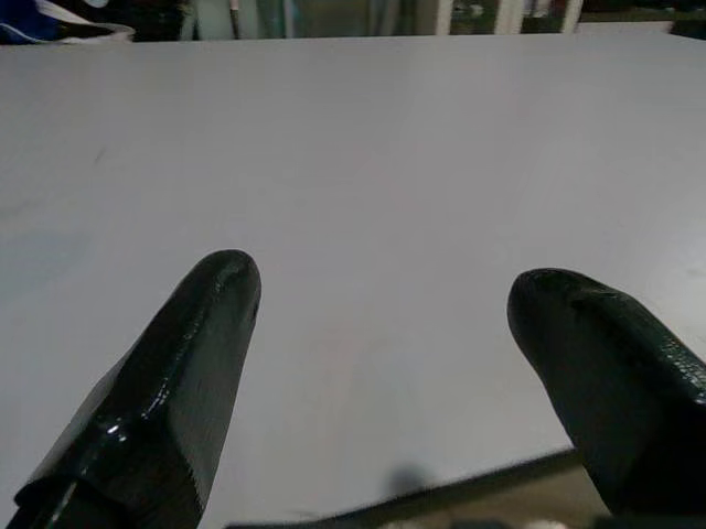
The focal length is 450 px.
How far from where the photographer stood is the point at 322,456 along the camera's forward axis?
0.132 meters

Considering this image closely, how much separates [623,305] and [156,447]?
0.240 feet

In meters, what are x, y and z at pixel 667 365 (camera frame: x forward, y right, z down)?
(0.064, 0.045, 0.015)

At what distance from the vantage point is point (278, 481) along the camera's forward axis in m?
0.125

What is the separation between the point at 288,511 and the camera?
118 millimetres

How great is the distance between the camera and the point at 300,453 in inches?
5.21

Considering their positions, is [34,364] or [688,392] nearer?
[688,392]

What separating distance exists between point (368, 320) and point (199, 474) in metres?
0.117

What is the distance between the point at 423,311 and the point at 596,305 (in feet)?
0.358

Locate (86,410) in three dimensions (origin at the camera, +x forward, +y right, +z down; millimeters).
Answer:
(59, -35, 20)

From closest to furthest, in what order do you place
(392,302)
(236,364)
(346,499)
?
1. (236,364)
2. (346,499)
3. (392,302)

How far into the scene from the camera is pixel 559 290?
0.274 feet

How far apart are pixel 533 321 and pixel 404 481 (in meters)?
0.064

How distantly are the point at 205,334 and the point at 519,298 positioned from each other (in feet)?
0.214

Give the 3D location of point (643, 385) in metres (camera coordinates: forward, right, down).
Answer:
(0.066, 0.043, 0.019)

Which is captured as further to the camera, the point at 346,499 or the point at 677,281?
the point at 677,281

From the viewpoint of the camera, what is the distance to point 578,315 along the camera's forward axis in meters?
0.078

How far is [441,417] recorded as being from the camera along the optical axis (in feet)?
0.468

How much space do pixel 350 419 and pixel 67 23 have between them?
104.9cm

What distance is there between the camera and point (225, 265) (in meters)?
0.089

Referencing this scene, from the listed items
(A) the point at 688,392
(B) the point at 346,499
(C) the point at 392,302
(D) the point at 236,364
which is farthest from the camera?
(C) the point at 392,302

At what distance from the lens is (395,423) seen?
0.462 feet
